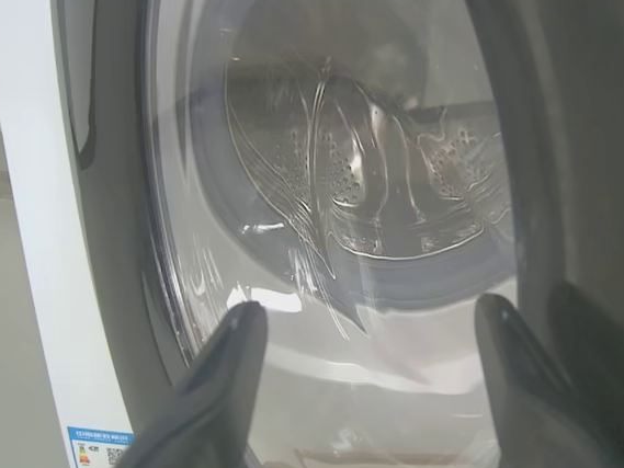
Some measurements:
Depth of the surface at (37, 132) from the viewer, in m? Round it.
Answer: Around 0.40 m.
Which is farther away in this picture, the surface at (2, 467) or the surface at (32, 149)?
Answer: The surface at (2, 467).
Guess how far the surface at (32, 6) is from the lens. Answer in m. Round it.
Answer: Around 0.36 m.
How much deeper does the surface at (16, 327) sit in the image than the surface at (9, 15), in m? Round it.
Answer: Around 0.51 m.
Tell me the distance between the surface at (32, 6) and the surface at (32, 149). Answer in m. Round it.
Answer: Around 0.10 m.
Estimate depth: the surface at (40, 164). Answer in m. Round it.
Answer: Around 0.42 m.
